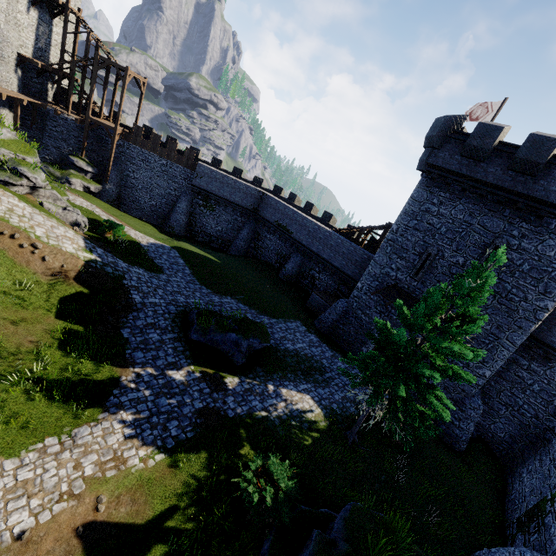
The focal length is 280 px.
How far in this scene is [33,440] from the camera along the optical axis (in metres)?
8.70

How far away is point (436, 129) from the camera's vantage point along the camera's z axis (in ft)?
56.8

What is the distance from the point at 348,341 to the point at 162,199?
27.0 m

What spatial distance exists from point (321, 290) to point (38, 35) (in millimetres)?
38915

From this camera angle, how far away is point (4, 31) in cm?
2525

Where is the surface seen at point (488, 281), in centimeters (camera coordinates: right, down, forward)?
(754, 14, 995)

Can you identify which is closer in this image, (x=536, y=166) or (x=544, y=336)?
(x=536, y=166)

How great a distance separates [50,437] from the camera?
892 cm

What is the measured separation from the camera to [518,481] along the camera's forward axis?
1591 centimetres

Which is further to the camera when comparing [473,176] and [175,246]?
[175,246]

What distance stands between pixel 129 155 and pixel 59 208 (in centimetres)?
1787

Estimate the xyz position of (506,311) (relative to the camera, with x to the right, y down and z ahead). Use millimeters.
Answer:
(12982, 1897, 15766)

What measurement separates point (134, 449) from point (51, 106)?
36.6 m

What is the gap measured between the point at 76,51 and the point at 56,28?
9.39 feet

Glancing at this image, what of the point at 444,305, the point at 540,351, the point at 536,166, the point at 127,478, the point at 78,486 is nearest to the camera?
the point at 78,486

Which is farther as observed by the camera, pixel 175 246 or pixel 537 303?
pixel 175 246

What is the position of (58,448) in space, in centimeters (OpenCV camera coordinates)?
(-687, 534, 870)

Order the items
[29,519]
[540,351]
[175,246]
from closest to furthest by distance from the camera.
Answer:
[29,519]
[540,351]
[175,246]

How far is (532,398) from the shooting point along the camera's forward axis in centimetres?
1722

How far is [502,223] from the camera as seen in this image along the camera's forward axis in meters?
15.9

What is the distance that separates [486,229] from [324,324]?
41.0 ft

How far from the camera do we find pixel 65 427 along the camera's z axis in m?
9.35

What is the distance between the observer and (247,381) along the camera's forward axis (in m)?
14.3
